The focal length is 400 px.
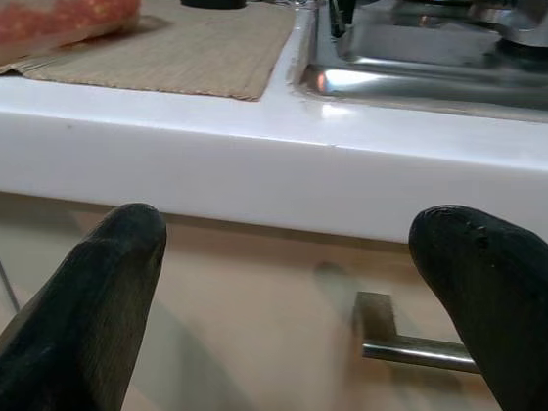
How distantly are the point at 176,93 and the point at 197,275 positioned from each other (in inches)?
3.34

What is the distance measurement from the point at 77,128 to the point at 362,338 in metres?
0.15

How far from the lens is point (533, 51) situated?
0.623 ft

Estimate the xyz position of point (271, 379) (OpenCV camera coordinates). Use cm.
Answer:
(-0.1, 10.0, 23.1)

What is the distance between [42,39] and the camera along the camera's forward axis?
204 millimetres

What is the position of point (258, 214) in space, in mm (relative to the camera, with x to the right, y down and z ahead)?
(-6, 4, 154)

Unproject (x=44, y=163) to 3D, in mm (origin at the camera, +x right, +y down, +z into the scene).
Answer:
(-90, -16, 151)

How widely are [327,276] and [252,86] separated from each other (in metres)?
0.09

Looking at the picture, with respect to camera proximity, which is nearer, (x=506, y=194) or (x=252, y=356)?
(x=506, y=194)

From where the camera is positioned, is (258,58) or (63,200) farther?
(258,58)

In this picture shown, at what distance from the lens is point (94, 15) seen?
234 millimetres

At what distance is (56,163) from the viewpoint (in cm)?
15.1

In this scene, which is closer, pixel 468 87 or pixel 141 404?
pixel 468 87

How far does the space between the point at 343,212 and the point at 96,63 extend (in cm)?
14.5

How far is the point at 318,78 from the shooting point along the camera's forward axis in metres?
0.18

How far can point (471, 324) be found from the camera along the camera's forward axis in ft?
0.28

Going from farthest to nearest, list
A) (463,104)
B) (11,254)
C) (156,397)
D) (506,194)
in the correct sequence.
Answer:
(156,397) > (11,254) > (463,104) > (506,194)

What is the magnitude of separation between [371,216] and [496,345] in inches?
3.00

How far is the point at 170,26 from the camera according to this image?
28.5 cm

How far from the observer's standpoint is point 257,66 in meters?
0.21

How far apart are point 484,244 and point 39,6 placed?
9.21 inches

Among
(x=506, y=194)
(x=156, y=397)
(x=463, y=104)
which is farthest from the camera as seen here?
(x=156, y=397)

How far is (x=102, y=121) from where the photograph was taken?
0.471 feet
